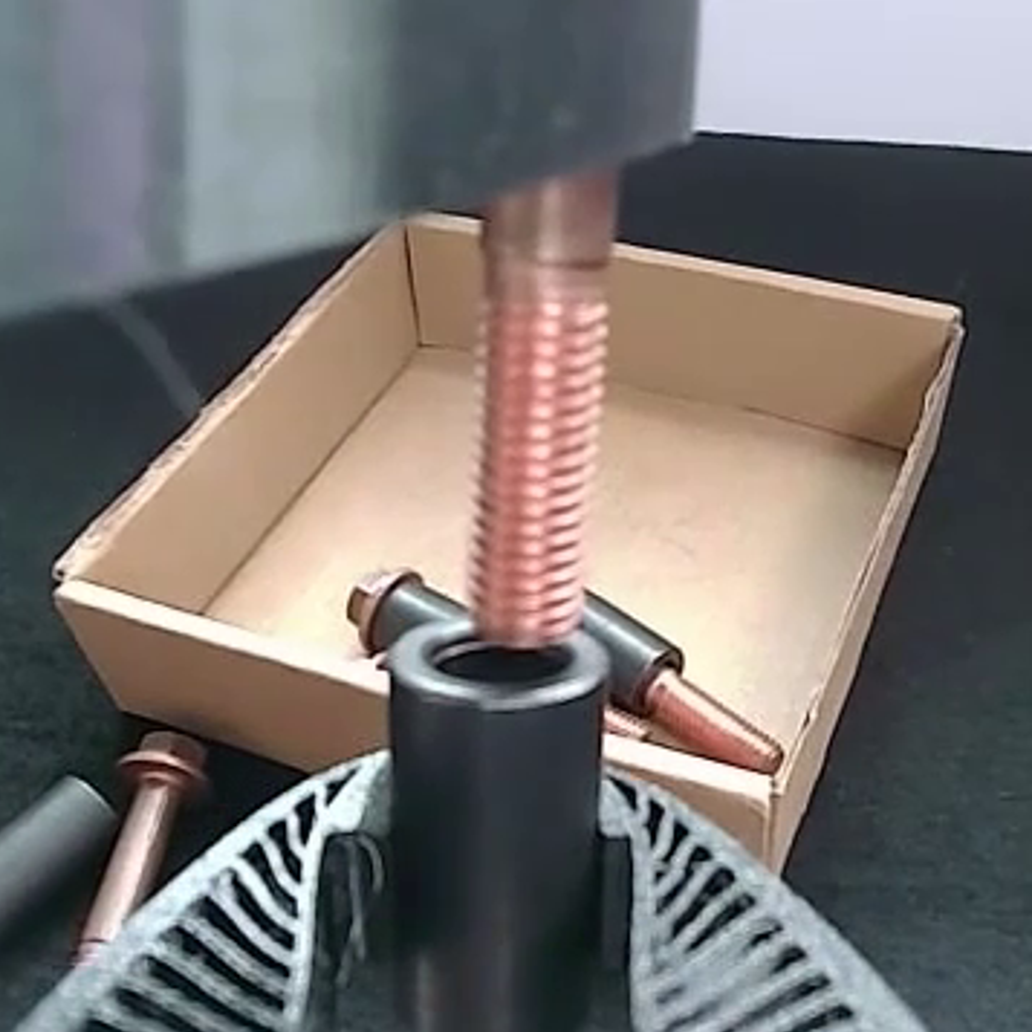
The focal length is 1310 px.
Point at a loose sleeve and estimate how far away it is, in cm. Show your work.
Position in the image: (21, 865)
Edge pixels: (0, 833), (56, 895)
Span in pixels = sqrt((56 - 0)^2 + (895 - 833)^2) = 84 px
Physical span: about 1.7 cm
Depth = focal length * physical span / span in pixels = 1310 * 1.7 / 84 = 26.5 cm
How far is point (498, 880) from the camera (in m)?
0.11
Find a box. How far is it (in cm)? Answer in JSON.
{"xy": [698, 293], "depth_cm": 34.1}
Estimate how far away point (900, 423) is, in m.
0.34
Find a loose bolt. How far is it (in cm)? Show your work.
Position in the image: (137, 828)
Edge pixels: (82, 934), (181, 735)
Span in pixels = sqrt((181 - 82)^2 + (934 - 735)^2) = 222 px
Physical span: about 4.5 cm
Depth = focal length * physical span / span in pixels = 1310 * 4.5 / 222 = 26.6 cm
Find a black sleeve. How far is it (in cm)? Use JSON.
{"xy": [495, 900], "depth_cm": 11.5}
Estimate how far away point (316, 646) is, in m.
0.31
